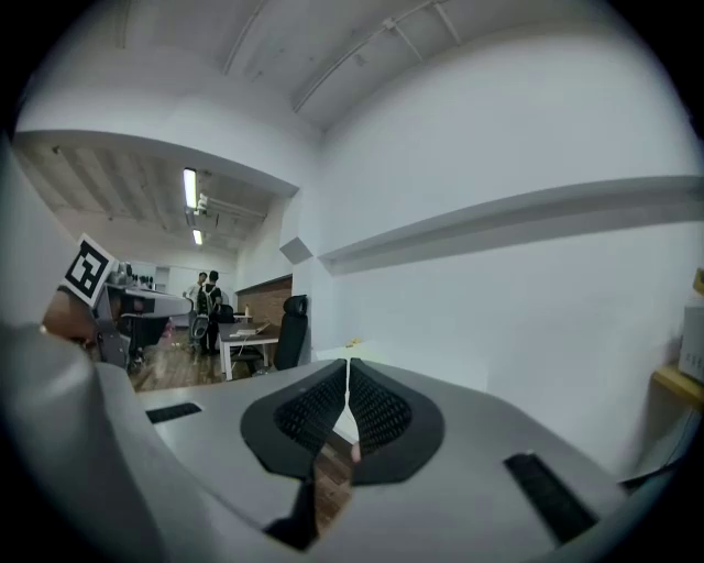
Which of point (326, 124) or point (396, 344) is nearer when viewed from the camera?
point (396, 344)

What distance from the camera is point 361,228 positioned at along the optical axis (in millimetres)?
988

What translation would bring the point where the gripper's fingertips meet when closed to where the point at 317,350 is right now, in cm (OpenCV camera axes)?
(-27.9, 50.2, 111.4)

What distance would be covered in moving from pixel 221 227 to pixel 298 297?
14.127 ft

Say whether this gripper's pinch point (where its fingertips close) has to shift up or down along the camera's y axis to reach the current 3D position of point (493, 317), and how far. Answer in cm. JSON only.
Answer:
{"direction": "down", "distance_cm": 11.3}

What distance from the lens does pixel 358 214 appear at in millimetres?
1024

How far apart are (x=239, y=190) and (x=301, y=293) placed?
107.99 inches

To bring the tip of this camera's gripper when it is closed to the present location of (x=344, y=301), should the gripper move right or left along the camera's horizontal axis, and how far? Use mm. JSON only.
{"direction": "left", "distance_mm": 64}

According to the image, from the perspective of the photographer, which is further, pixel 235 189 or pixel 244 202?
pixel 244 202

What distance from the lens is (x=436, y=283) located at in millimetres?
795

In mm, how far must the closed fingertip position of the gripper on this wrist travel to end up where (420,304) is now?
826

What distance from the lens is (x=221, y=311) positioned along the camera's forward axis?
2.379 metres

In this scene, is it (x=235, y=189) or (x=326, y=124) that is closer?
(x=326, y=124)

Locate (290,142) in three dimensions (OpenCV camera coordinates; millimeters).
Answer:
(-633, -1371, 1331)

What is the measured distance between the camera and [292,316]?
126.9 centimetres

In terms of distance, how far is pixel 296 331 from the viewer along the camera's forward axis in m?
1.125

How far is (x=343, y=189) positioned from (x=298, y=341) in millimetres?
1143

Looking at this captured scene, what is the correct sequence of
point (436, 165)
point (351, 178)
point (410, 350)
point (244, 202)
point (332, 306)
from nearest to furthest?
point (436, 165), point (410, 350), point (351, 178), point (332, 306), point (244, 202)

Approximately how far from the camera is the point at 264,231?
9.344 feet

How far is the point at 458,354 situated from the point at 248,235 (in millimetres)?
5316

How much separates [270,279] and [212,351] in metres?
2.097

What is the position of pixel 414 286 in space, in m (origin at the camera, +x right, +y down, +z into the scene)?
(0.330, 0.041, 0.883)

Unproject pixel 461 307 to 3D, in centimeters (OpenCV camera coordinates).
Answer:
(50.3, 13.3, 69.6)

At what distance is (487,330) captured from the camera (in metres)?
0.598

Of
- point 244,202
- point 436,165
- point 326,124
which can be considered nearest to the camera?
point 436,165

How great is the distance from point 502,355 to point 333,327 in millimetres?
1133

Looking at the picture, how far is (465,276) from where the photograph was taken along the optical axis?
69.4cm
